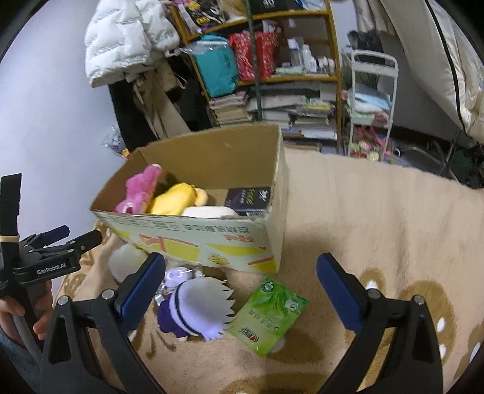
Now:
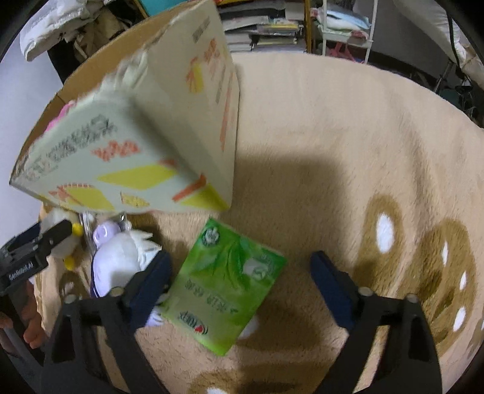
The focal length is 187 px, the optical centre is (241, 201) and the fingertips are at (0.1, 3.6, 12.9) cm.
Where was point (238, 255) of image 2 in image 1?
[282, 297]
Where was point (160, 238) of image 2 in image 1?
[228, 284]
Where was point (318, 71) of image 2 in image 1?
[342, 176]
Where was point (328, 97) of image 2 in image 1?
[346, 200]
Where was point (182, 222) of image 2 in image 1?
[245, 277]
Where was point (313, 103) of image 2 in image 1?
[336, 204]
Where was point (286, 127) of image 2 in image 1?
[316, 222]
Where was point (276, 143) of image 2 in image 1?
[309, 233]
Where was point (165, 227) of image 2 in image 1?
[231, 278]
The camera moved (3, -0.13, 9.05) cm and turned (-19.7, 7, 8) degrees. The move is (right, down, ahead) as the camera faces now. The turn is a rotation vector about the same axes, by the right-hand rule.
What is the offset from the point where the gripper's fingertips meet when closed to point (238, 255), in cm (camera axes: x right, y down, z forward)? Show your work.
In image 1: (282, 297)
Lens distortion: too large to triangulate
Depth: about 10.0 cm
Right of the camera = (x - centre x) * depth / focal length = (238 - 241) * 10.0 / 187 = -0.2 cm
Down from the camera = (y - centre y) * depth / focal length = (255 - 201) * 10.0 / 187 = 2.9 cm
Offset = (right, down, depth) - fingertips = (-0.2, 2.9, 10.0) - (0.1, 3.6, 12.9) = (-0.3, -0.7, -2.9) cm
Is that point where the fingertips would close? maybe
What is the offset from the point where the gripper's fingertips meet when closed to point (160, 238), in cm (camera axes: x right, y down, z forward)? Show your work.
In image 1: (228, 284)
Lens distortion: too large to triangulate
Depth: about 14.0 cm
Right of the camera: about -6.6 cm
Down from the camera: about 3.0 cm
Offset = (right, down, depth) - fingertips = (-6.6, 3.0, 14.0) - (0.1, 3.6, 12.9) = (-6.7, -0.6, 1.1) cm
Is that point where the fingertips would close? no
